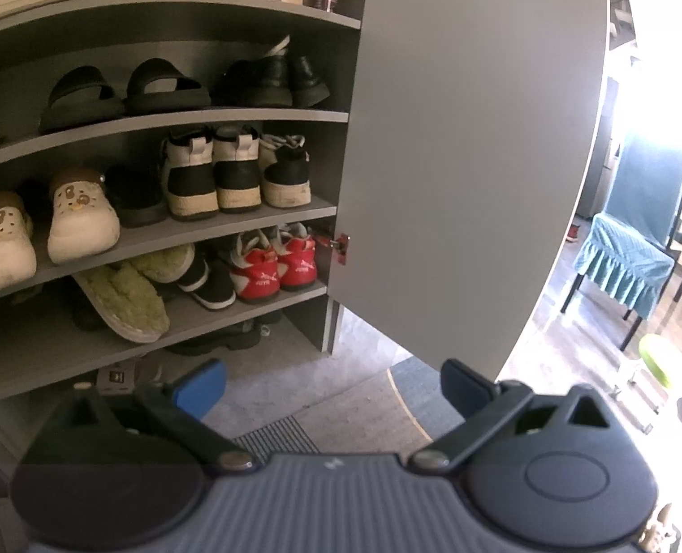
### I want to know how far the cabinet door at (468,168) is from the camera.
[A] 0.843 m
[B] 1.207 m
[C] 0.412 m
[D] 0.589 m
[C] 0.412 m

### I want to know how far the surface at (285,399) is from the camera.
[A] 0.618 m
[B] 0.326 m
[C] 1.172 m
[A] 0.618 m

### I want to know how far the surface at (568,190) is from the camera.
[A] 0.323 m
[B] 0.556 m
[A] 0.323 m

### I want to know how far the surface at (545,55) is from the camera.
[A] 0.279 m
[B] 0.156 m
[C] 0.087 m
[A] 0.279 m

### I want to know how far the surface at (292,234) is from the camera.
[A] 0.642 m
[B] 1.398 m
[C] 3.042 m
[A] 0.642 m

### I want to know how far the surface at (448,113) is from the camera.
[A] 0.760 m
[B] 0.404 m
[B] 0.404 m

